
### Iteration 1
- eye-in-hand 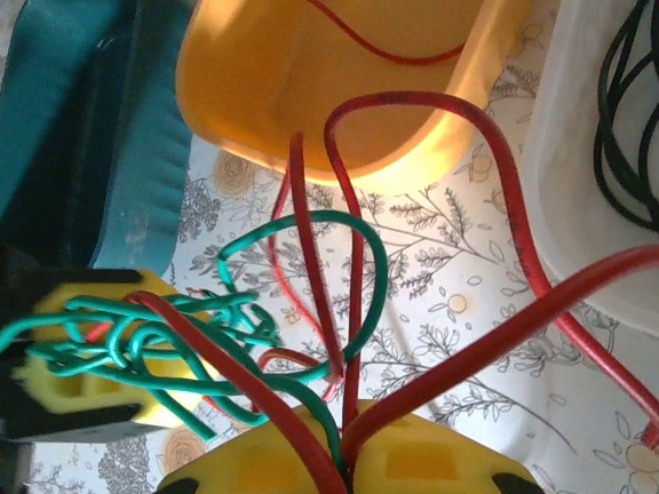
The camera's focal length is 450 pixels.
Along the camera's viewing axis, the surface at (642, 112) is 182 mm out.
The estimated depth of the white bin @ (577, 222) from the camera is 190 mm.

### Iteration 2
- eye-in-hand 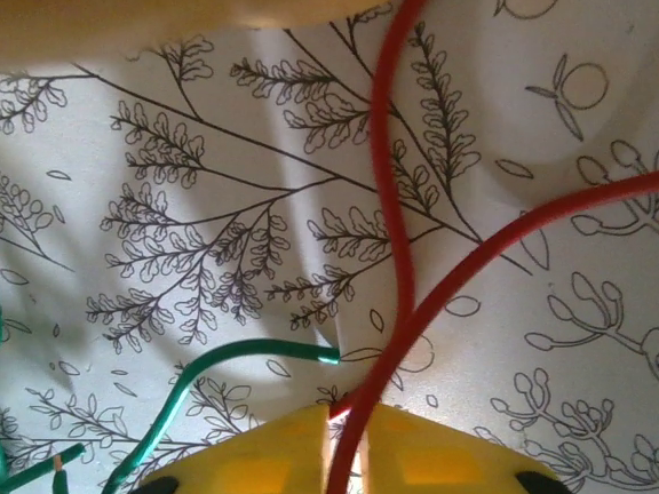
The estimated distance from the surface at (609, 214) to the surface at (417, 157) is 34 mm.
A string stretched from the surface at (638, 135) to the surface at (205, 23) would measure 73 mm.
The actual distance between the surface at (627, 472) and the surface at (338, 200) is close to 79 mm.
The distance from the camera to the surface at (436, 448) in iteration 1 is 70 mm.
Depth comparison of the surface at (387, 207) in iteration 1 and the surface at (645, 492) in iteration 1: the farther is the surface at (387, 207) in iteration 1.
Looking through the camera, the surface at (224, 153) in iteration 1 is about 309 mm away.
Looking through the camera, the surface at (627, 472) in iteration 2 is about 86 mm away.
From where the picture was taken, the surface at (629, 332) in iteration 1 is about 175 mm away.
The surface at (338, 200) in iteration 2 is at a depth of 81 mm.
